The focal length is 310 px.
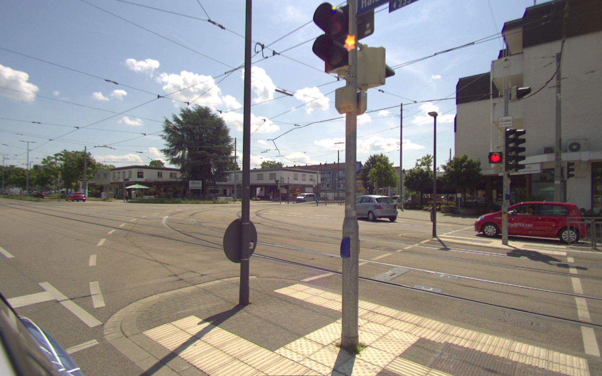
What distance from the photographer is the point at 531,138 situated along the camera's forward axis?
2621 centimetres

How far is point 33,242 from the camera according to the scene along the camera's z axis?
353 inches

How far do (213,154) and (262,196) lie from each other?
18.9 m

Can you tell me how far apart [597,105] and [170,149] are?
195 ft

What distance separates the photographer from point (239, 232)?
1236cm

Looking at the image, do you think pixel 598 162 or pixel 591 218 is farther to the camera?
pixel 598 162

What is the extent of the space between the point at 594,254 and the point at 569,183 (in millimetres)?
11453

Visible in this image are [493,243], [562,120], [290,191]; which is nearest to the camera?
[493,243]

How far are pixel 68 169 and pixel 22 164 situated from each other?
26189mm

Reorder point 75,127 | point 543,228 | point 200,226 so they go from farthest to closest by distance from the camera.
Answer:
point 75,127 > point 200,226 > point 543,228

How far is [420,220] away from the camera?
20445 mm

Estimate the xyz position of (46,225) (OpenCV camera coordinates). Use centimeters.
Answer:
(-1122, 168, 1404)

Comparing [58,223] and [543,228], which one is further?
[58,223]

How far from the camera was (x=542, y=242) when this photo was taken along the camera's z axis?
34.7 ft

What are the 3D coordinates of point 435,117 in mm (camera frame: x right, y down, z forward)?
(5394, -2642, 12133)

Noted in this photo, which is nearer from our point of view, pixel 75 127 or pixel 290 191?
pixel 75 127

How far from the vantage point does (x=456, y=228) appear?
608 inches

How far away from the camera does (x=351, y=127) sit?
9.81 ft

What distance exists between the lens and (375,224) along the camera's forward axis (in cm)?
1689

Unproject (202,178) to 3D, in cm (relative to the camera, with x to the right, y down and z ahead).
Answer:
(-1887, -159, 6292)

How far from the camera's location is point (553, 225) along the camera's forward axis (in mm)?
11246

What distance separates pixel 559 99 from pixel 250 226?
52.4 feet

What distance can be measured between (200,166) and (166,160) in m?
6.66
